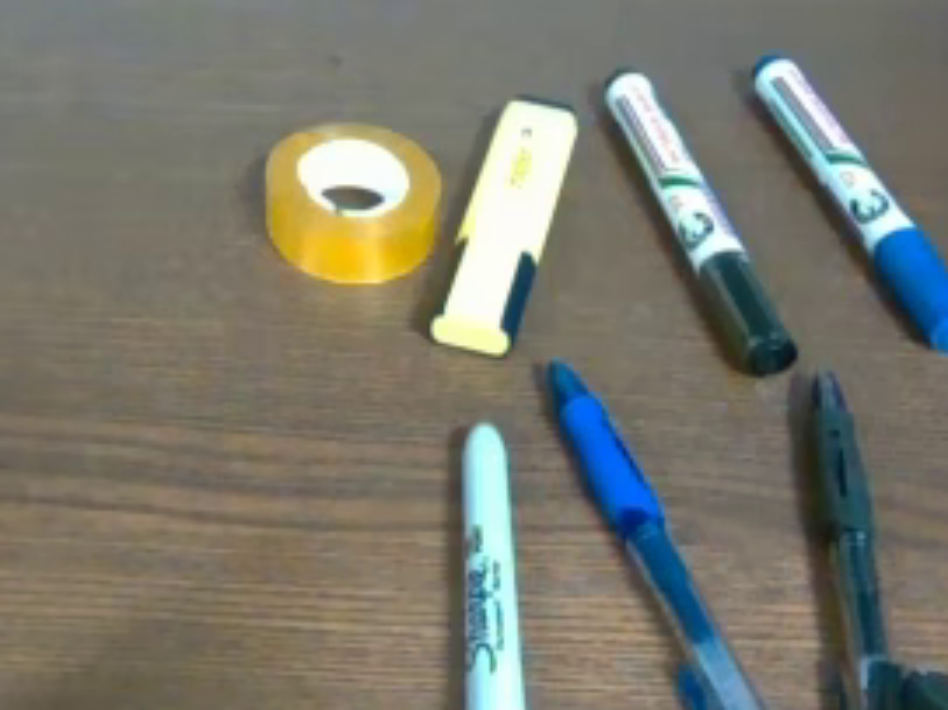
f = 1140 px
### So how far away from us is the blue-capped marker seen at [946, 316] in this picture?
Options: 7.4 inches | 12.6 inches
12.6 inches

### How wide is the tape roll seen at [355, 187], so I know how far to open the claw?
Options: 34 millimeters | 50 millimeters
50 millimeters

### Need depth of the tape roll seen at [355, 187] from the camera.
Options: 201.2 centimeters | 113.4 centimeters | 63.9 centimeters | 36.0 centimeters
36.0 centimeters

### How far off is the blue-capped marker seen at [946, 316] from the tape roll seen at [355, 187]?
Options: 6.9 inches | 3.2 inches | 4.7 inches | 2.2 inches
6.9 inches

